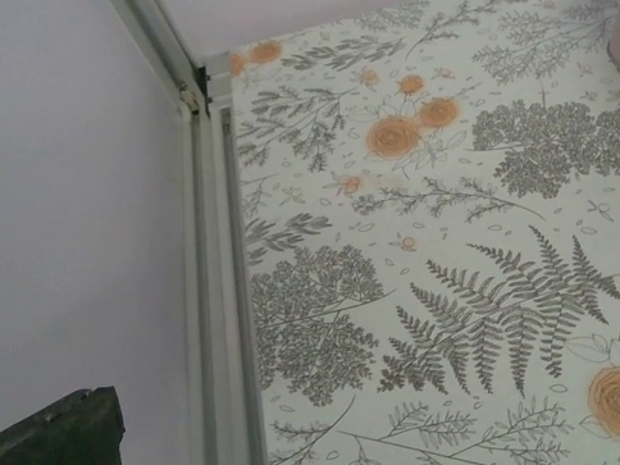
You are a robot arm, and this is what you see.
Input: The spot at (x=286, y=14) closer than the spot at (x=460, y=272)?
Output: no
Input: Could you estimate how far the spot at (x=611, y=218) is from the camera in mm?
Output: approximately 341 millimetres
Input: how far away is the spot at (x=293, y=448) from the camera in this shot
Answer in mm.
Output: approximately 322 millimetres
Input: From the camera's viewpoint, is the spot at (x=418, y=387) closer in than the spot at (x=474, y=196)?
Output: yes
